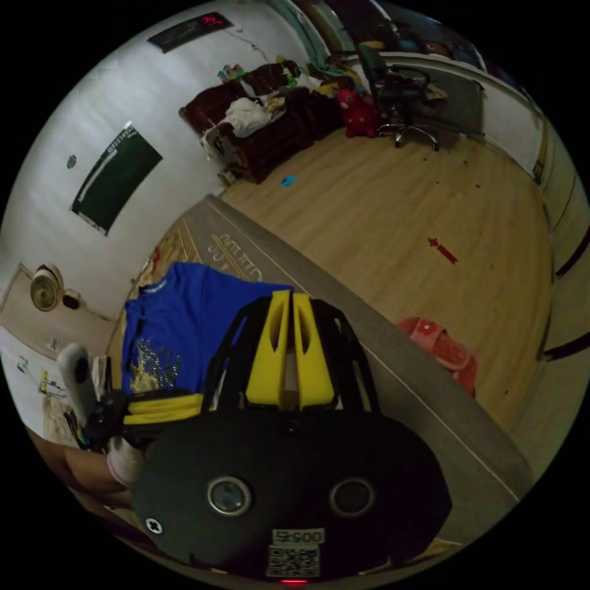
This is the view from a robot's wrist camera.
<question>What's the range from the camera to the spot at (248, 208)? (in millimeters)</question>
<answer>1371 millimeters.</answer>
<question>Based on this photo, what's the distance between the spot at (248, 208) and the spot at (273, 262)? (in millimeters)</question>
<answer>1329 millimeters.</answer>
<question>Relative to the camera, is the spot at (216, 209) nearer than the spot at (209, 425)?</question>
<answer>No.</answer>
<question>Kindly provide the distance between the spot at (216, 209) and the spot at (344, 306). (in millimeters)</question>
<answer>554 millimeters.</answer>
